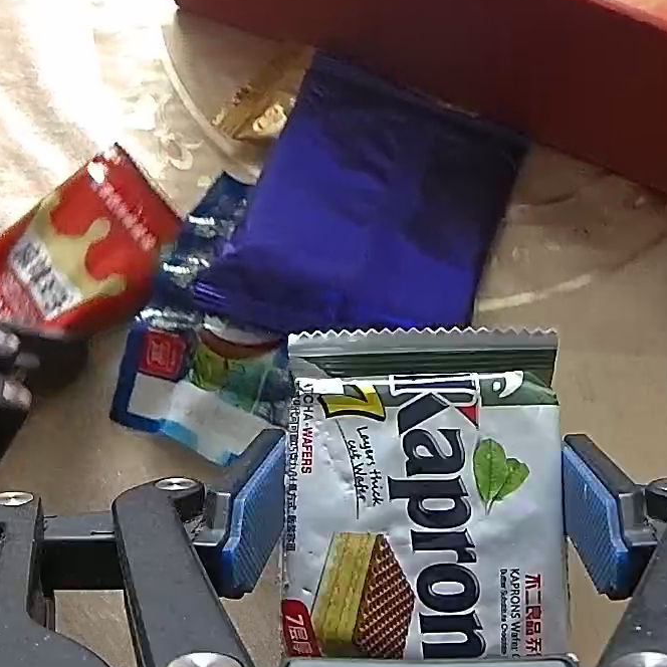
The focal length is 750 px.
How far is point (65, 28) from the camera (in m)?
0.286
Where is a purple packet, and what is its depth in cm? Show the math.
Location: (379, 200)
Edges: (259, 180), (481, 271)
Size in pixels = sqrt((481 - 259)^2 + (271 - 180)^2) = 240 px
Physical size ≈ 6.9 cm
Depth = focal length * physical size / size in pixels = 750 * 6.9 / 240 = 21.6 cm
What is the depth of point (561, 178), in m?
0.247
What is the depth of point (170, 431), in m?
0.193
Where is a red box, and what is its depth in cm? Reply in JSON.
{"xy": [624, 90], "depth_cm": 21.3}
